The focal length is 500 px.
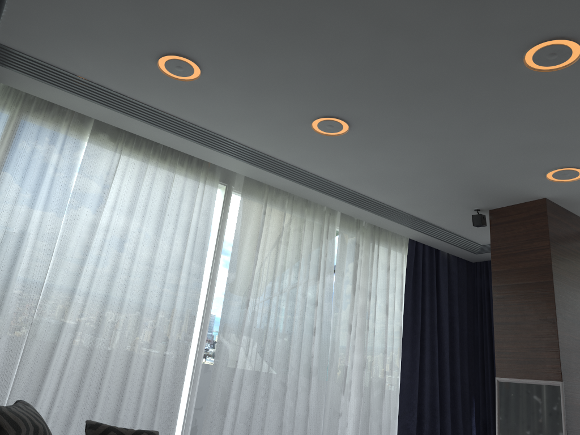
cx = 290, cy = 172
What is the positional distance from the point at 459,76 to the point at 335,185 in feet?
5.84

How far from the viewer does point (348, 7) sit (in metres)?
2.26

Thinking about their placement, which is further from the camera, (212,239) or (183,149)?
(212,239)

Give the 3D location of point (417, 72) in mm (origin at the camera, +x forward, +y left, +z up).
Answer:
(2647, -676, 532)

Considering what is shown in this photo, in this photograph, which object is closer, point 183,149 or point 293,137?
point 293,137

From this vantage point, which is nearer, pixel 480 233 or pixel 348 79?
pixel 348 79

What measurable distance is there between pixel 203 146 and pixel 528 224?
2638 millimetres

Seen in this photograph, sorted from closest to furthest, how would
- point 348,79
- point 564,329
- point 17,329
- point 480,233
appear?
point 348,79 < point 17,329 < point 564,329 < point 480,233

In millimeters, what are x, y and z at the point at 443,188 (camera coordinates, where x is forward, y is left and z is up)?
(4012, -1233, -129)

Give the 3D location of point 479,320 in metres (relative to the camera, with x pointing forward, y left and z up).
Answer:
(5.57, -2.11, -1.65)

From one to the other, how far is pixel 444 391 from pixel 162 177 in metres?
3.55

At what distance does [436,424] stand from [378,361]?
0.91 metres

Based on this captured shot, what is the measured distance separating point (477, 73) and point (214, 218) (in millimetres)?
2456

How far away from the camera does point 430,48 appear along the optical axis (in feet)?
8.08

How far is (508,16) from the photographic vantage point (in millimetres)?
2203

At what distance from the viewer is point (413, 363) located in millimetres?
4926

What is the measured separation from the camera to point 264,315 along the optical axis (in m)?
4.08

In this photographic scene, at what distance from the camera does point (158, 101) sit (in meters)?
3.26

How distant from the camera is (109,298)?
342 cm

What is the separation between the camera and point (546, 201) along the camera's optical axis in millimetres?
3923

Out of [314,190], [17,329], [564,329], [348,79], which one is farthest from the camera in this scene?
[314,190]

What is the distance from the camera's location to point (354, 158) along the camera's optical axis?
3.70 meters

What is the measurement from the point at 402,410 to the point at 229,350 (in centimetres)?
196
